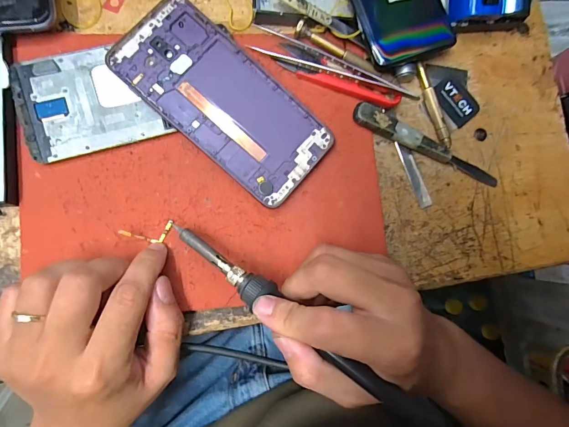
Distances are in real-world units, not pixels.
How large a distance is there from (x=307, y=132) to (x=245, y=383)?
0.274 m

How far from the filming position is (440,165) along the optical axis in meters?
0.286

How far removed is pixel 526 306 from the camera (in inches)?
17.47

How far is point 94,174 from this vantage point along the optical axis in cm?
24.4

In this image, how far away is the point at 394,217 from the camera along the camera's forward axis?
279mm

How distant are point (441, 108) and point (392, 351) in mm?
201

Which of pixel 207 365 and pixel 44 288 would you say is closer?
pixel 44 288

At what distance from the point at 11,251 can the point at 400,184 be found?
11.21 inches

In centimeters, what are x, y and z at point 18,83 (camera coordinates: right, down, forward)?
(-17.8, -8.7, 23.5)

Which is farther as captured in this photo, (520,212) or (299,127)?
(520,212)

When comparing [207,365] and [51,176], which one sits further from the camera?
[207,365]

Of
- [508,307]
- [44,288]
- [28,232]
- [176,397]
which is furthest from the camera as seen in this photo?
[508,307]

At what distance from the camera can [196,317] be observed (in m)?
0.250

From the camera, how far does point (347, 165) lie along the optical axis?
10.66 inches

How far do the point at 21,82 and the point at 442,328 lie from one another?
0.333 metres

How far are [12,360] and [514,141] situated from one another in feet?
1.261

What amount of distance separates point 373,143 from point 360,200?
49mm

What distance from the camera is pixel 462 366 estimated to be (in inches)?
9.36

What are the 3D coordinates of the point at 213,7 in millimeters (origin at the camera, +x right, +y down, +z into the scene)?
(-55, -160, 272)

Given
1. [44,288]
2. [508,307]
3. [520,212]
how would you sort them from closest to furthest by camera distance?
[44,288] < [520,212] < [508,307]

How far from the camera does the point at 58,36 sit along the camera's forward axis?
25.0 centimetres

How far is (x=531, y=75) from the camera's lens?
30.2cm

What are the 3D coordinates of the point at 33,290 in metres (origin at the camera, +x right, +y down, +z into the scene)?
(-0.135, 0.042, 0.189)
